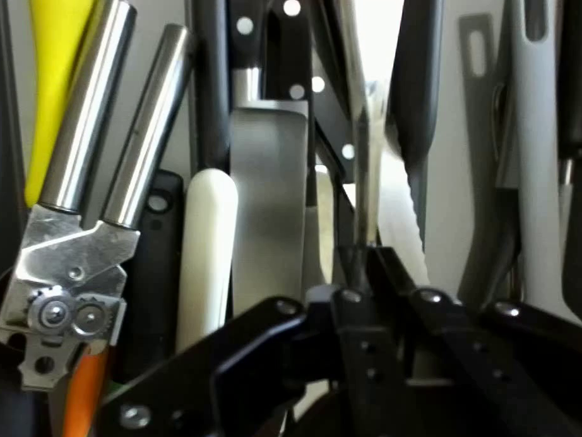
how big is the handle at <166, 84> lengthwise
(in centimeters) 9.8 centimeters.
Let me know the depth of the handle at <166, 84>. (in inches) 8.6 inches.
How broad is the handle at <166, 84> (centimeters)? 1.7 centimeters.
